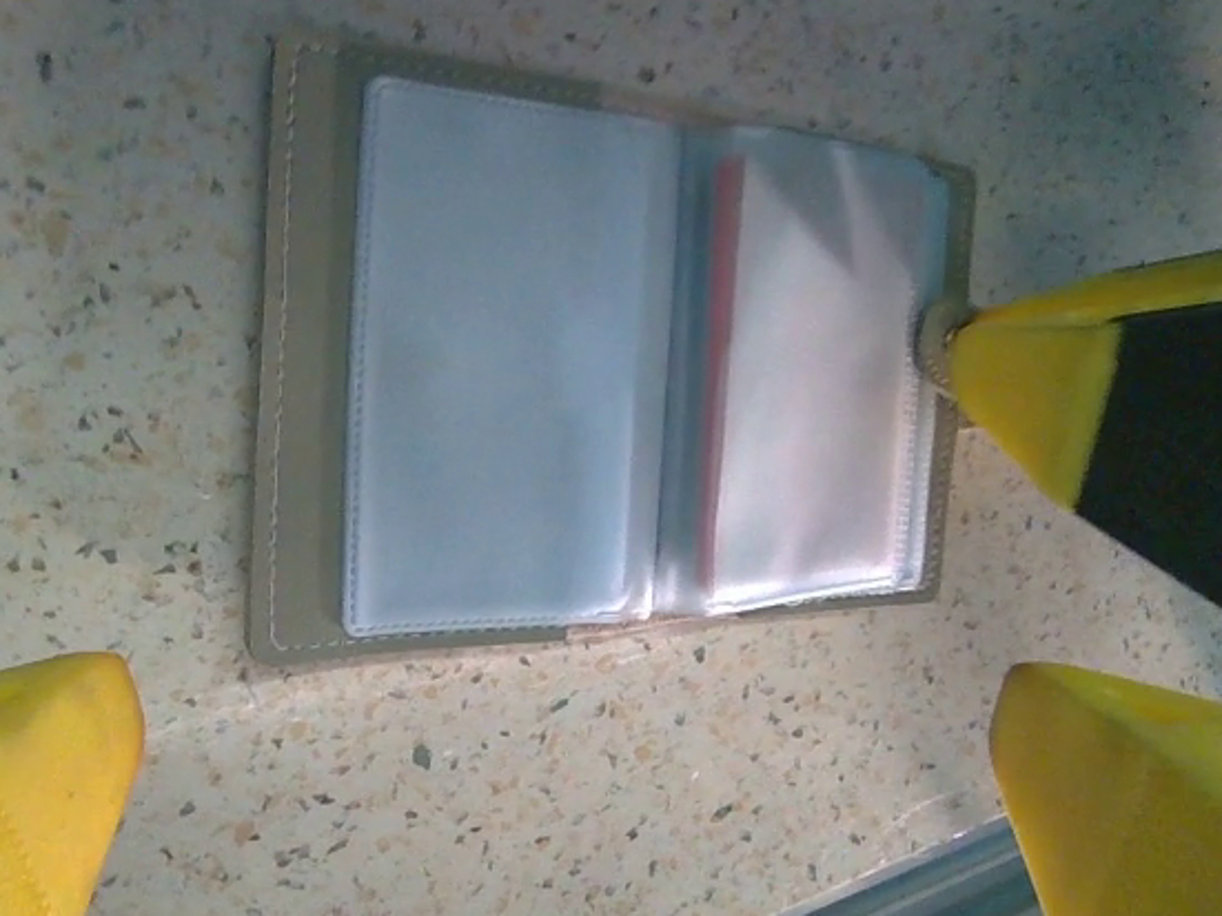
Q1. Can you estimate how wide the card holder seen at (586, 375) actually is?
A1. roughly 10.3cm

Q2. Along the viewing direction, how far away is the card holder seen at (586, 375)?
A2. roughly 16.0cm

